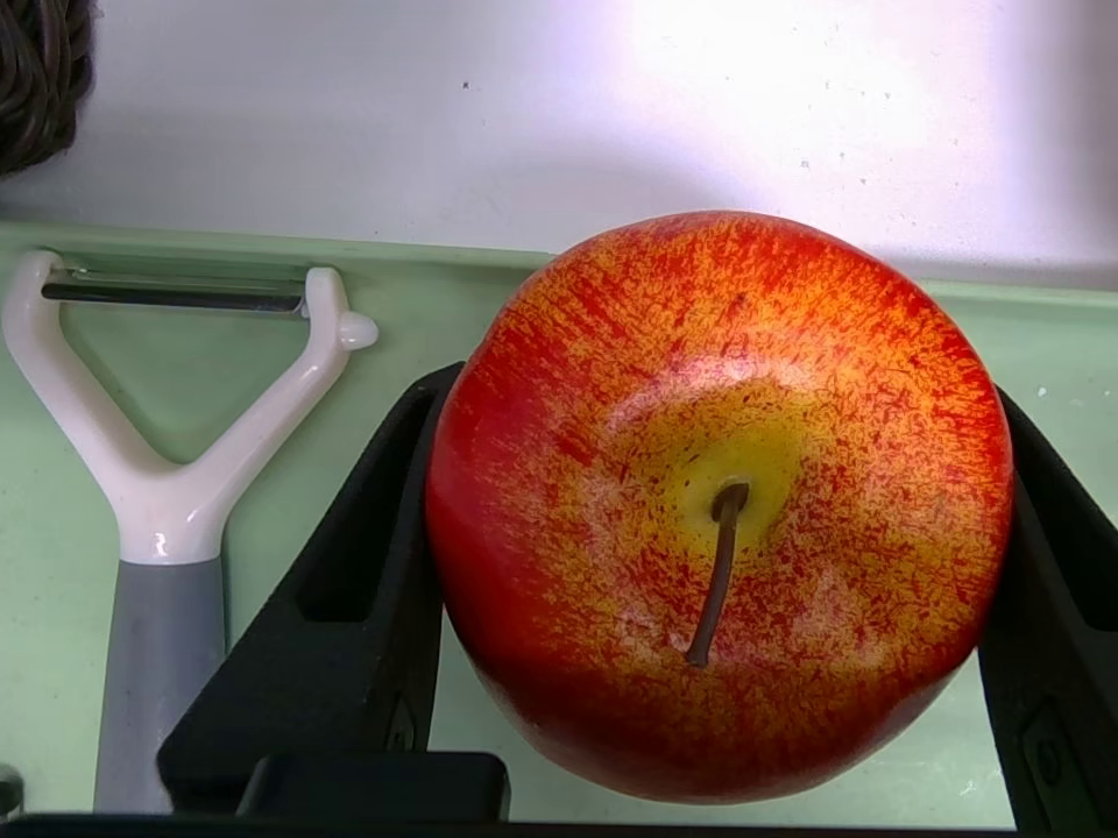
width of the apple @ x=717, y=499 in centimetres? 7.0 cm
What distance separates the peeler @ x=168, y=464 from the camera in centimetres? 15.5 cm
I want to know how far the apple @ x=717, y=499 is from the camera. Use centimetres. 8.6 cm
